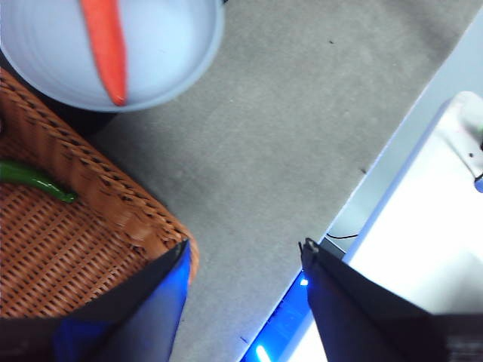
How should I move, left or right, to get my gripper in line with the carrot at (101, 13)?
left
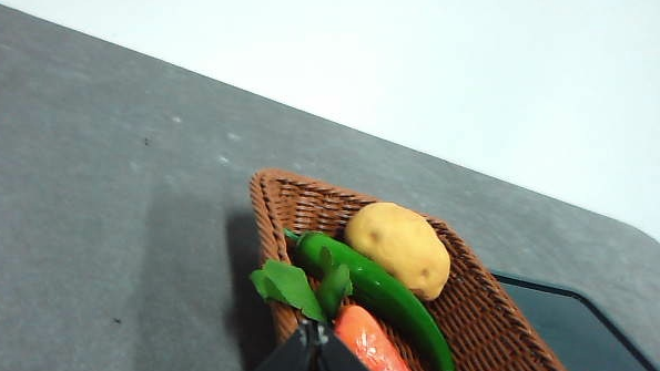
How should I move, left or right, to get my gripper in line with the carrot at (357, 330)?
right
